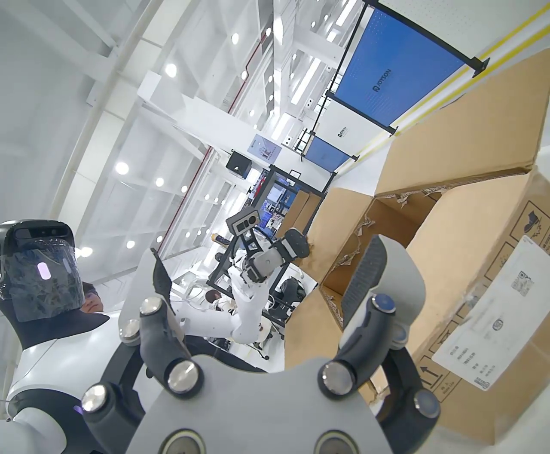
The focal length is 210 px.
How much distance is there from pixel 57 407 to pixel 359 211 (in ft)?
2.079

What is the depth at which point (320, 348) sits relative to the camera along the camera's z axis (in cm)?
31.0

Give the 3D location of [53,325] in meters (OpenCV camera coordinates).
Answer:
(-0.432, 0.194, 0.393)

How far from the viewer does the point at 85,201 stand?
369.0 centimetres

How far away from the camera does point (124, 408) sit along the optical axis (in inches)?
2.47

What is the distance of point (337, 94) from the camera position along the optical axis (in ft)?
9.330

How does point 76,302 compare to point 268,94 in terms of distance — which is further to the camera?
point 268,94

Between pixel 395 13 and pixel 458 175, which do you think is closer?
pixel 458 175

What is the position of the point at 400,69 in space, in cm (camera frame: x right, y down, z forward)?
(133.2, -160.6, 198.3)

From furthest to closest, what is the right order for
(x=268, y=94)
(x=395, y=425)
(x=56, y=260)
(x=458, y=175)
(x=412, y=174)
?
(x=268, y=94)
(x=56, y=260)
(x=412, y=174)
(x=458, y=175)
(x=395, y=425)

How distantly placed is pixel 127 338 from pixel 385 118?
351.1 centimetres

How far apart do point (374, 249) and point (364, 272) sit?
1.1cm

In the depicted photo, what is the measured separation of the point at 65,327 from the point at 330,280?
0.557 metres

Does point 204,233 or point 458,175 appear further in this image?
point 204,233

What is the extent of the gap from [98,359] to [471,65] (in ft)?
9.245

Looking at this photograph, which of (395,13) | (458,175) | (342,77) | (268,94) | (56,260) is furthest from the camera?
(268,94)

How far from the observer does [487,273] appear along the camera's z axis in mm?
153

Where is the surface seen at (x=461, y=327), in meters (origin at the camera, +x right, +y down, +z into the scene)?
(0.157, 0.082, 0.162)

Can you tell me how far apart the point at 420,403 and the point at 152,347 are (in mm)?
86

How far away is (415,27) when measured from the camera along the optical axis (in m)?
1.544

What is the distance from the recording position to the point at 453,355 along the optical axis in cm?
16.7

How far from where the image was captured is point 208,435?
4.9 cm

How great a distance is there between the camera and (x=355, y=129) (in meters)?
3.370
